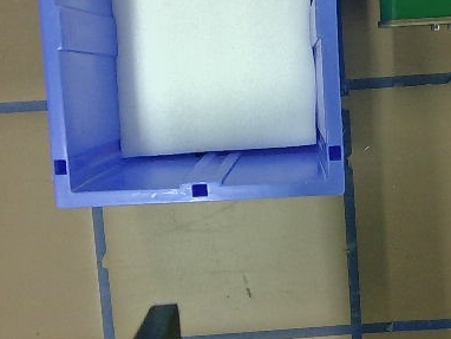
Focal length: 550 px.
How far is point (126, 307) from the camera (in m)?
0.537
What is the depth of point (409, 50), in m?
0.512
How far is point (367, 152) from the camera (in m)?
0.522
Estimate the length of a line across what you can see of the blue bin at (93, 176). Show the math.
Physical size ≈ 20.2 cm
Edges: (41, 21), (336, 11)
Apparent size = sqrt((336 - 41)^2 + (21 - 11)^2) = 295 px
